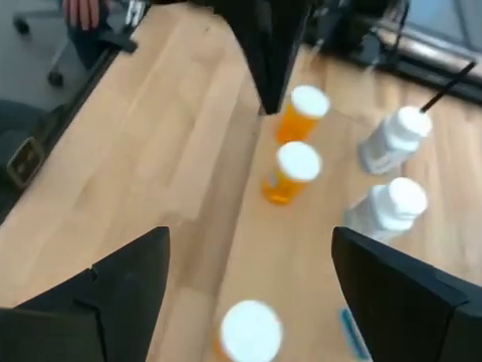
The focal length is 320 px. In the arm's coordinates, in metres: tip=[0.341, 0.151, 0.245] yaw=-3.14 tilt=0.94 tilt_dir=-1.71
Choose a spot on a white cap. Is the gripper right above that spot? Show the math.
White cap: pixel (250, 326)
Where the gripper would land: (188, 336)
Gap right in the picture: about 0.035 m
Gap up in the picture: about -0.005 m (measured in the arm's xy plane; from this camera angle, the point appears above the landing spot)
Picture right, in the arm's axes = (cos(yaw), sin(yaw)) = (cos(-3.14), sin(-3.14)) = (-1.000, -0.002)
Picture up, in the arm's axes = (-sin(yaw), cos(yaw)) = (0.002, -1.000)
Move = gap right * picture right + gap up * picture up = 0.035 * (-1.000, -0.002) + (-0.005) * (0.002, -1.000) = (-0.035, 0.005) m
Goal = tip + move = (0.341, 0.151) + (-0.035, 0.005) = (0.306, 0.156) m
Distance to move = sqrt((-0.035)^2 + 0.005^2) = 0.035 m
Lined up (within 0.02 m)? 0.035 >= 0.02, so no
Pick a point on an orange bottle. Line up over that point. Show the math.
Orange bottle: pixel (308, 107)
Where the gripper would land: (188, 336)
Gap right in the picture: about 0.113 m
Gap up in the picture: about 0.230 m
Picture right, in the arm's axes = (cos(yaw), sin(yaw)) = (cos(-3.14), sin(-3.14)) = (-1.000, -0.002)
Picture up, in the arm's axes = (-sin(yaw), cos(yaw)) = (0.002, -1.000)
Move = gap right * picture right + gap up * picture up = 0.113 * (-1.000, -0.002) + 0.230 * (0.002, -1.000) = (-0.113, -0.230) m
Goal = tip + move = (0.341, 0.151) + (-0.113, -0.230) = (0.228, -0.079) m
Distance to move = sqrt((-0.113)^2 + (-0.230)^2) = 0.256 m
Lined up before moving (within 0.02 m)? 0.256 >= 0.02, so no
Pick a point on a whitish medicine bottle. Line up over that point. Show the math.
Whitish medicine bottle: pixel (393, 142)
Where the gripper would land: (188, 336)
Gap right in the picture: about 0.220 m
Gap up in the picture: about 0.204 m
Picture right, in the arm's axes = (cos(yaw), sin(yaw)) = (cos(-3.14), sin(-3.14)) = (-1.000, -0.002)
Picture up, in the arm's axes = (-sin(yaw), cos(yaw)) = (0.002, -1.000)
Move = gap right * picture right + gap up * picture up = 0.220 * (-1.000, -0.002) + 0.204 * (0.002, -1.000) = (-0.220, -0.204) m
Goal = tip + move = (0.341, 0.151) + (-0.220, -0.204) = (0.121, -0.053) m
Distance to move = sqrt((-0.220)^2 + (-0.204)^2) = 0.300 m
Lined up before moving (within 0.02 m)? 0.300 >= 0.02, so no
